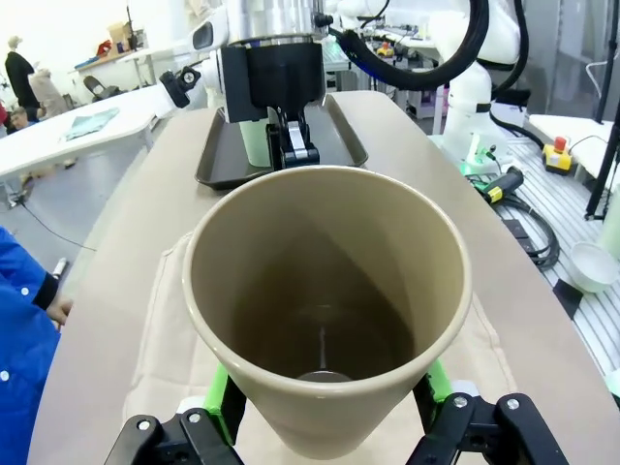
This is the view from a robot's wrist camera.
range the spot at pixel 232,172 to the spot at pixel 323,310 (centimeters)	47.2
farther target (the spot at pixel 509,43, the spot at pixel 323,310)	spot at pixel 509,43
camera range to the spot at pixel 232,172 (centimeters)	59.5
camera proximity the spot at pixel 318,201 vs the spot at pixel 312,306	spot at pixel 318,201
